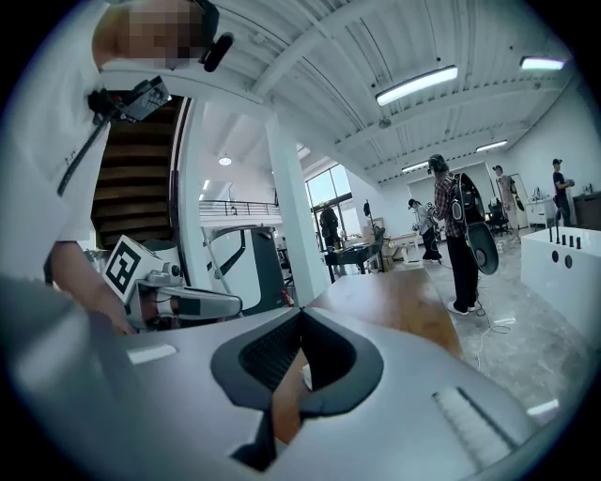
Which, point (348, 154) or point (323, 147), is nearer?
point (323, 147)

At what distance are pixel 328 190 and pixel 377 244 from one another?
5651 millimetres

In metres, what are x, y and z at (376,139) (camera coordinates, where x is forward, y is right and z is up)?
(2.438, 1.560, 2.086)

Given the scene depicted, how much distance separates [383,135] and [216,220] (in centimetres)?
693.9

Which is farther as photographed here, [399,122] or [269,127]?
[399,122]

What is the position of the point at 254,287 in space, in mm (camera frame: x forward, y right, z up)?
(1310, -462, -486)

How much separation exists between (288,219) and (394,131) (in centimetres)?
290.1

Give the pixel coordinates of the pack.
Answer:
[306,378]

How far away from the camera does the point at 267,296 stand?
136.5 centimetres

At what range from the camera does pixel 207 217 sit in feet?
18.973

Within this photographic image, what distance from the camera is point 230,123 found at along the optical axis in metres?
3.635

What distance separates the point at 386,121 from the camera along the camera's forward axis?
1.524 m

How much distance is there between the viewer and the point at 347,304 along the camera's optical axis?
1.951ft

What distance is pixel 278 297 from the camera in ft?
4.739

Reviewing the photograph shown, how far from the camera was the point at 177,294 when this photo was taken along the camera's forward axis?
12.2cm

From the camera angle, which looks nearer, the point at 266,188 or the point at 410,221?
the point at 410,221

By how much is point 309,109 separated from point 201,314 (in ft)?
8.100

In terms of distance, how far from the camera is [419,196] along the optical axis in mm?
4169
